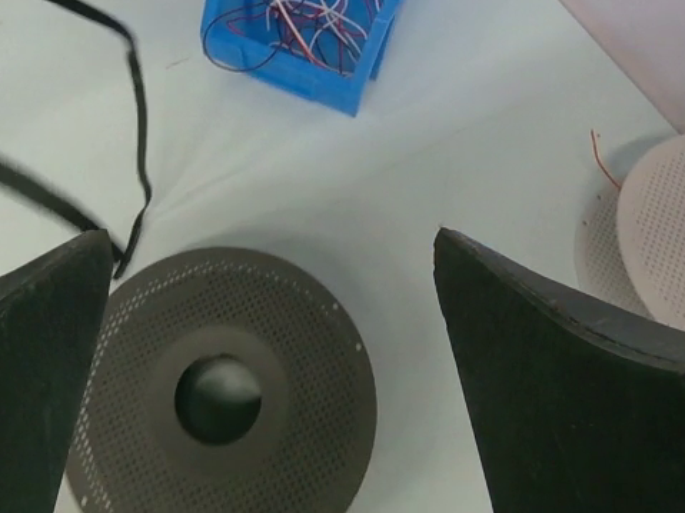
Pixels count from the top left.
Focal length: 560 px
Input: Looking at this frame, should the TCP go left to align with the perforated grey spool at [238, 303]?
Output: yep
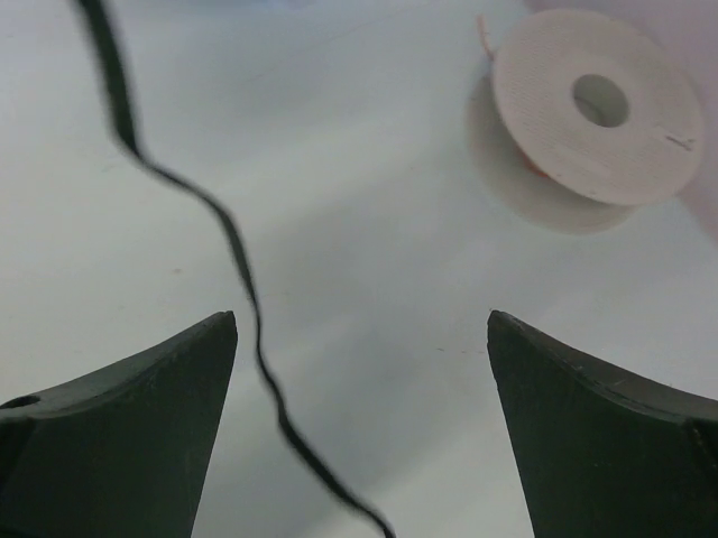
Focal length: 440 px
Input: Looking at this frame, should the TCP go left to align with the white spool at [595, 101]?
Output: nope
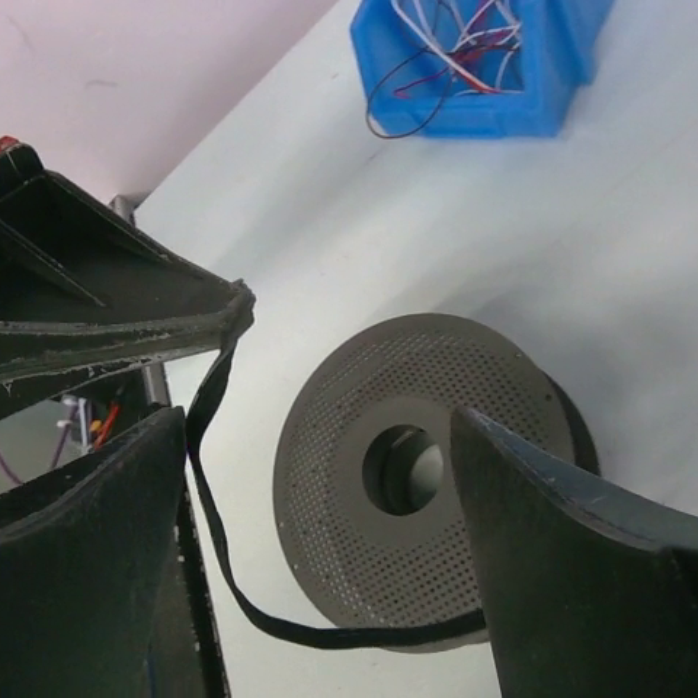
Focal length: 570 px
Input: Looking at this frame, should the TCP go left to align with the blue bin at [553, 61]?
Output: nope
